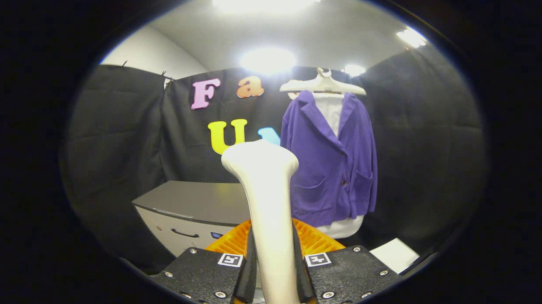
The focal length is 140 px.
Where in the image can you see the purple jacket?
(333, 160)

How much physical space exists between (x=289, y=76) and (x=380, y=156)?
1048 mm

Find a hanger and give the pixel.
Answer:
(323,85)

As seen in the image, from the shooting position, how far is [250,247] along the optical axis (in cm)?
7.9

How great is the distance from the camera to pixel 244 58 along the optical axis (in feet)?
7.952

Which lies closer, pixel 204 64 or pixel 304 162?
pixel 304 162

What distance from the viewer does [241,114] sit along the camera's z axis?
1105 mm

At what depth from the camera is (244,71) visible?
1.093 meters

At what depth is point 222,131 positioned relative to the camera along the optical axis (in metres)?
1.084

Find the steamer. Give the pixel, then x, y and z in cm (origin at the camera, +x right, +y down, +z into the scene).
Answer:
[269, 201], at (-0.1, 5.1, 12.0)

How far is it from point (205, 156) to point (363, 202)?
1.085 meters

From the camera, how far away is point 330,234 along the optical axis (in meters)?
0.458

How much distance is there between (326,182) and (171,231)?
602 millimetres

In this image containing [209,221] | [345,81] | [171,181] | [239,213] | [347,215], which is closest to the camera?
[209,221]

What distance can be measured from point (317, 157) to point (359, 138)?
0.193 m

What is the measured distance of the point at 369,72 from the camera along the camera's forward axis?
33.87 inches

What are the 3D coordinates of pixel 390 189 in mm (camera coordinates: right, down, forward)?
(790, 270, 663)

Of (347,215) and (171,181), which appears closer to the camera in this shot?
(347,215)

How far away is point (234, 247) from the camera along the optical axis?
78mm

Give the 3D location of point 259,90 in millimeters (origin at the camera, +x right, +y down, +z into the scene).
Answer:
(-94, -596, 1092)
